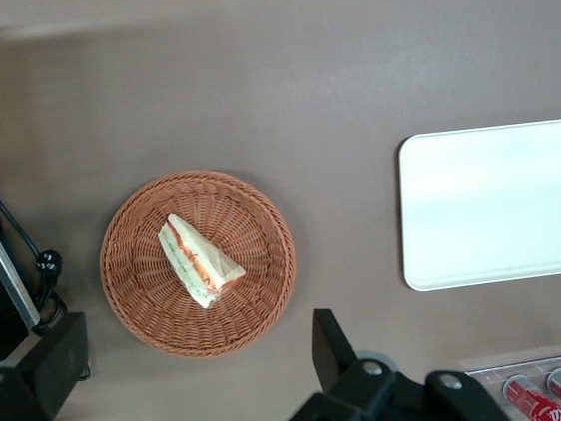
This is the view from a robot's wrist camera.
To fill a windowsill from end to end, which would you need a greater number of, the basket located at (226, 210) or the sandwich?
the sandwich
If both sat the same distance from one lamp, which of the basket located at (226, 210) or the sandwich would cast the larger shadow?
the basket
